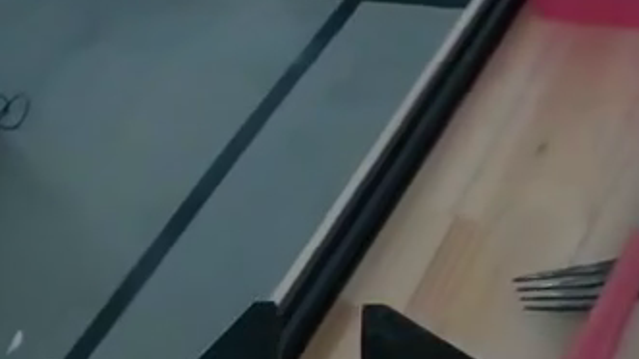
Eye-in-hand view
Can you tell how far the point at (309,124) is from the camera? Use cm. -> 174.5 centimeters.
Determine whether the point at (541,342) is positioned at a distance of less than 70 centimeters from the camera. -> Yes.
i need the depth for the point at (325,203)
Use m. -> 1.543 meters.
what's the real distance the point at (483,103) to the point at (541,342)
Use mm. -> 176 millimeters.
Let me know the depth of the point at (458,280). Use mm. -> 350 millimeters.
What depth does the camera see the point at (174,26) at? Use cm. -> 234.3 centimeters.
